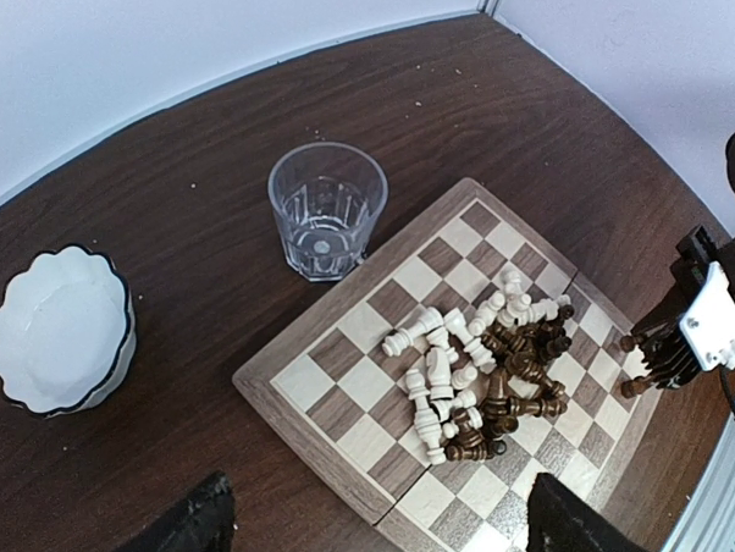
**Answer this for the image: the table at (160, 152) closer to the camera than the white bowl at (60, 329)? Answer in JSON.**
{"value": false}

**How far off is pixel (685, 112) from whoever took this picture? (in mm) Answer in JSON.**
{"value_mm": 483}

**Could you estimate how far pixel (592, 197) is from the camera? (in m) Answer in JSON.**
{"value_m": 0.447}

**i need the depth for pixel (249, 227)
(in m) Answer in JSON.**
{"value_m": 0.361}

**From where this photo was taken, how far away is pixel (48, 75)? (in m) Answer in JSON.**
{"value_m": 0.306}

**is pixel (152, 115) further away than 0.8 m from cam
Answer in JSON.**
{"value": false}

